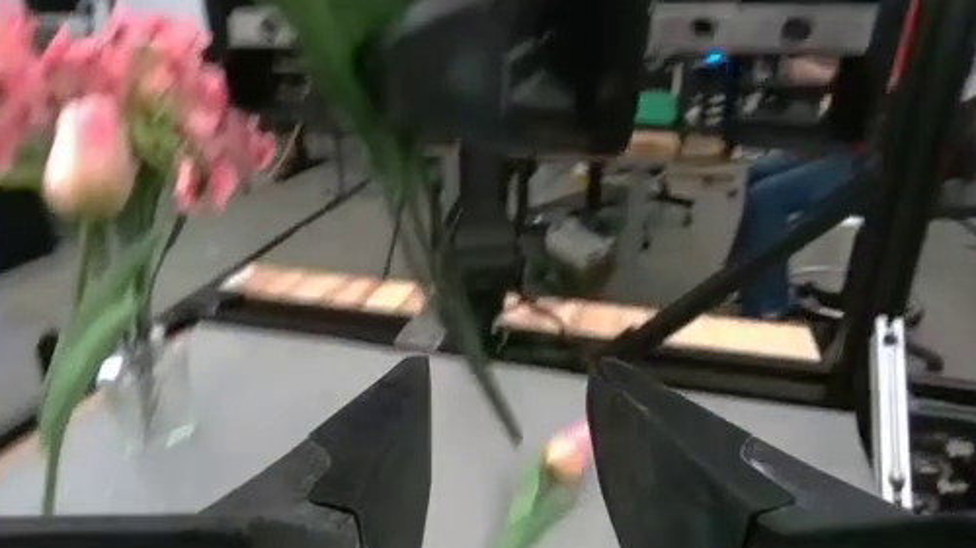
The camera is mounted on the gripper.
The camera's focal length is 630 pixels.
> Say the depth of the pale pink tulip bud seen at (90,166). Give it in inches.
~10.0 inches
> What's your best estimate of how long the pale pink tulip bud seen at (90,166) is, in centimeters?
~5.4 centimeters
